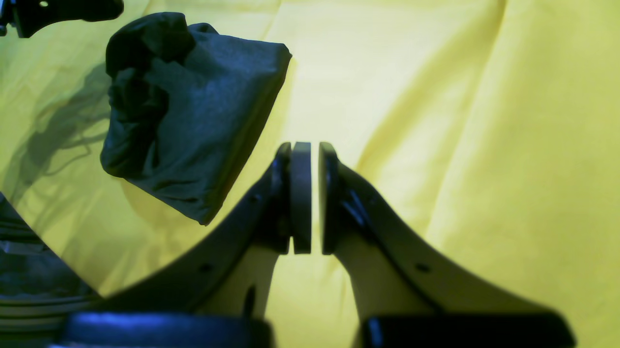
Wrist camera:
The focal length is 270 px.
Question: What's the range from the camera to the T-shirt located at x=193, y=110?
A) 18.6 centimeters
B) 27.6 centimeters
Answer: B

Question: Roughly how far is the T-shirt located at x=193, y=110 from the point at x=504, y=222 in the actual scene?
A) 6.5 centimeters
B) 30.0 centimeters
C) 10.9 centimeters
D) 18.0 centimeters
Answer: B

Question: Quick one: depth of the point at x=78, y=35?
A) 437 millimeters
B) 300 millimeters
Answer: A

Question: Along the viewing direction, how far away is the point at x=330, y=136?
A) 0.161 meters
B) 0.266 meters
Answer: B

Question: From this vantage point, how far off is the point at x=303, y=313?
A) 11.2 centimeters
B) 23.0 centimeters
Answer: B

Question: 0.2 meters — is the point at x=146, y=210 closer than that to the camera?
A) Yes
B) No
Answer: B

